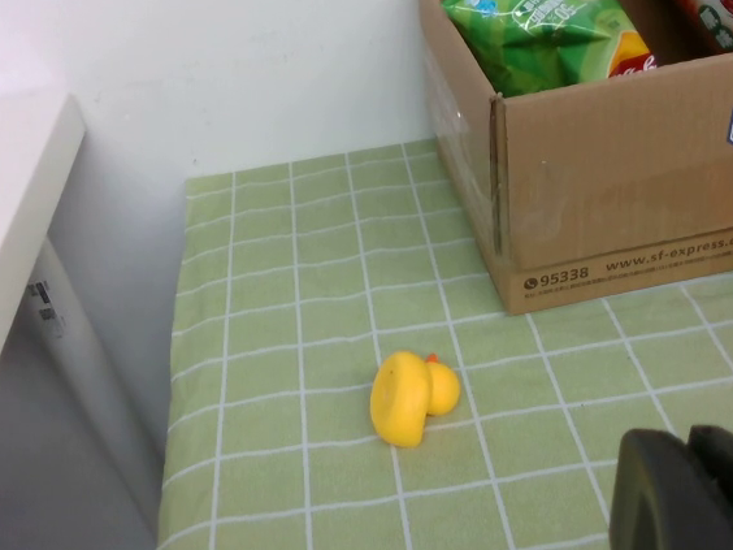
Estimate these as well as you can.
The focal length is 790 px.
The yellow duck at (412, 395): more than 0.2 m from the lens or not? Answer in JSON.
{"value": true}
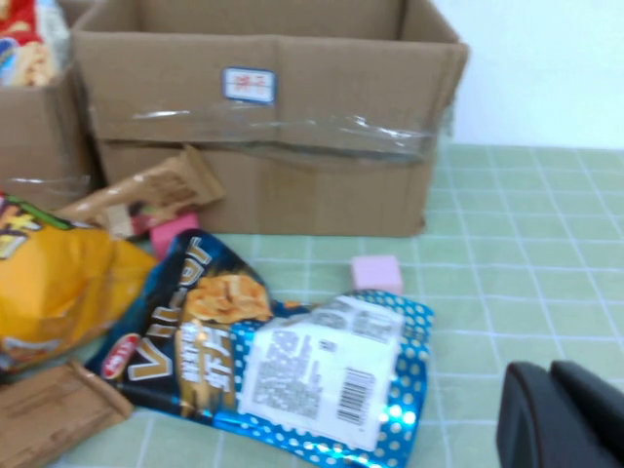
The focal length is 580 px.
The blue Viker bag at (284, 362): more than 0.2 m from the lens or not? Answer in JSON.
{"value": true}
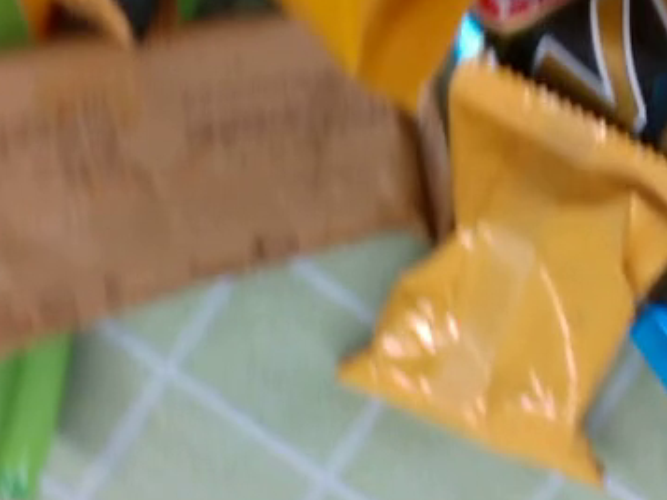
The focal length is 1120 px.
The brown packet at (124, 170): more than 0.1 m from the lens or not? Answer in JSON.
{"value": true}
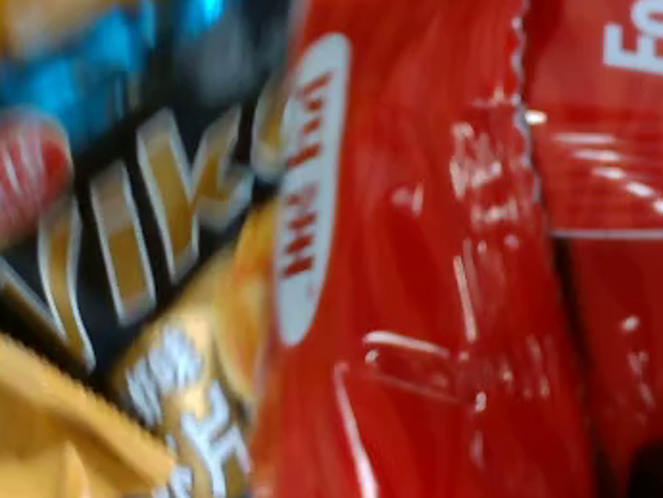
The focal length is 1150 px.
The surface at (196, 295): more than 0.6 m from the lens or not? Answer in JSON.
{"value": false}
